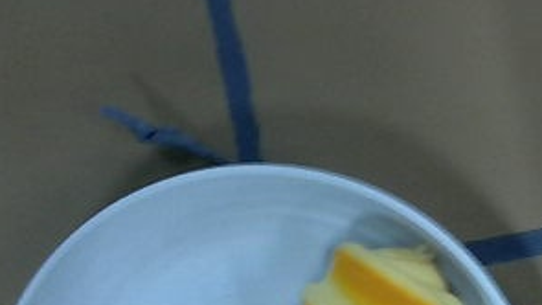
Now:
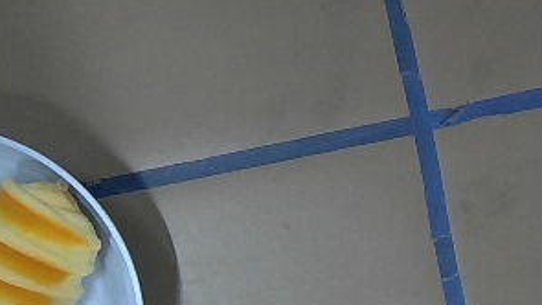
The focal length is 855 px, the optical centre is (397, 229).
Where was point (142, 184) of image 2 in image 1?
[525, 250]
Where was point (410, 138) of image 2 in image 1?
out of view
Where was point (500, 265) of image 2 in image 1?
out of view
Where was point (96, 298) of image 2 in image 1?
out of view
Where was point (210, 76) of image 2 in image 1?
out of view
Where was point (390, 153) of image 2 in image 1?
out of view
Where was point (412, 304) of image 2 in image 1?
out of view
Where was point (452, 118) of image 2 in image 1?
out of view
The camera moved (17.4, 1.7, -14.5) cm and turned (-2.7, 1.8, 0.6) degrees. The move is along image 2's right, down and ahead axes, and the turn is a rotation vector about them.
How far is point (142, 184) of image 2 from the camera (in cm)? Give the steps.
In image 1: (525, 250)
Lens distortion: small
Without the rotation = (525, 250) rotated by (2.7, -1.8, -0.6) degrees = (498, 208)
Parallax in x = 498 - 142 = 356 px
Pixels from centre = 498 - 397 = 101 px
Depth = (focal length * move right - pixels from centre * move ahead) / parallax = (855 * 17.4 - 101 * (-14.5)) / 356 = (14877 - (-1464.5)) / 356 = 16341.5 / 356 = 45.9 cm
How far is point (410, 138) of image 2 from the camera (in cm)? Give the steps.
In image 1: out of view, so can't triangulate
Estimated depth ~ 44.9 cm
